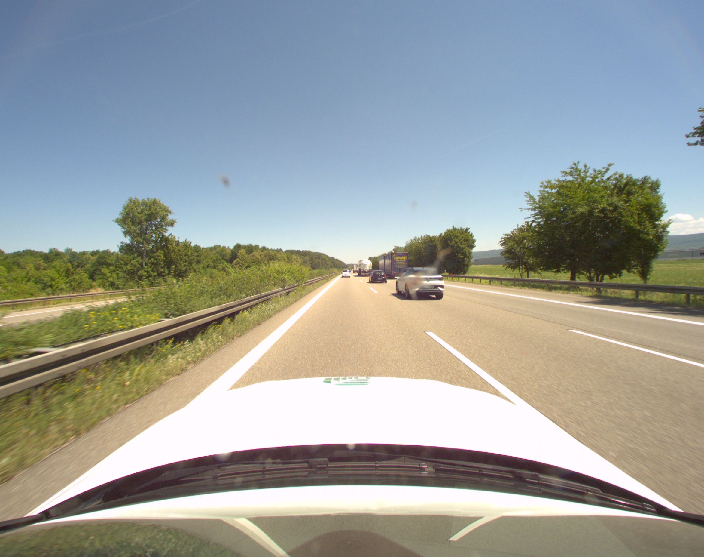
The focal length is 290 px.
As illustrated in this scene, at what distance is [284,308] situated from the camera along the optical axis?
11.9 m

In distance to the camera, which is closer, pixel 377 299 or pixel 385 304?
pixel 385 304

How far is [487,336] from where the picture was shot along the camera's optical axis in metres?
6.60

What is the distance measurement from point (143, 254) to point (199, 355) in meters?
38.7

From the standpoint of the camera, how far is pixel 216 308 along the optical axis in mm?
6856

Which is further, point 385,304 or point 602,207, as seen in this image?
point 602,207

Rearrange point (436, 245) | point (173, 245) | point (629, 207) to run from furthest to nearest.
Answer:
point (436, 245)
point (173, 245)
point (629, 207)

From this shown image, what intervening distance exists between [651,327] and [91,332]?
11.6 metres

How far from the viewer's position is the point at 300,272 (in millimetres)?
20274

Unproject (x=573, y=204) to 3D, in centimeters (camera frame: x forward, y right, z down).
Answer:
(2354, 1753, -578)

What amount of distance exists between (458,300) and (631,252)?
1434 cm

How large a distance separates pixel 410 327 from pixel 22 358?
267 inches

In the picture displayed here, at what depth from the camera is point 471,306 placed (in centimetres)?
1166

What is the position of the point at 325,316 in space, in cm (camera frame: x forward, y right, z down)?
(951, -90, 122)

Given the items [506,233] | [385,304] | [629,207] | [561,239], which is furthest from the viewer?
[506,233]

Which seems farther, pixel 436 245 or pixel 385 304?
pixel 436 245

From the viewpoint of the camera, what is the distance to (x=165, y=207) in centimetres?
3688

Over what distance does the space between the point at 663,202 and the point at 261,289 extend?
2536 cm

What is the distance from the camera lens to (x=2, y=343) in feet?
9.78

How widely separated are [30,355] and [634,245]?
27835 millimetres

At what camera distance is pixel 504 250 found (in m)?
35.3

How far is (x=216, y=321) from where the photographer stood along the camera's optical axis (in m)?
7.33

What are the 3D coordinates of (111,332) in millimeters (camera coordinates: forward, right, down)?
(4114, -3466, 768)
